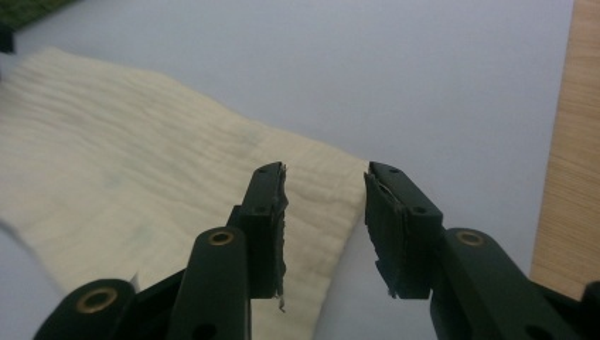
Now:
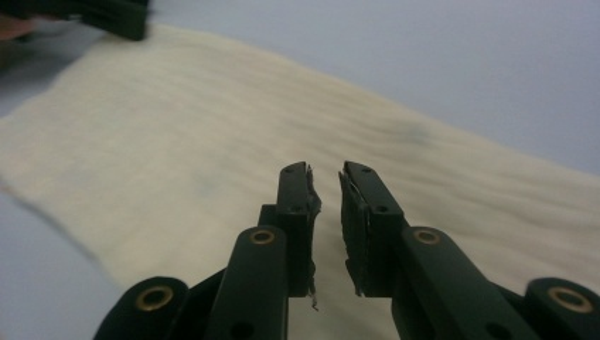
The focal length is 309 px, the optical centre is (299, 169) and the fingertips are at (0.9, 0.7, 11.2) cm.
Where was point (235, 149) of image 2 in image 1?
[133, 152]
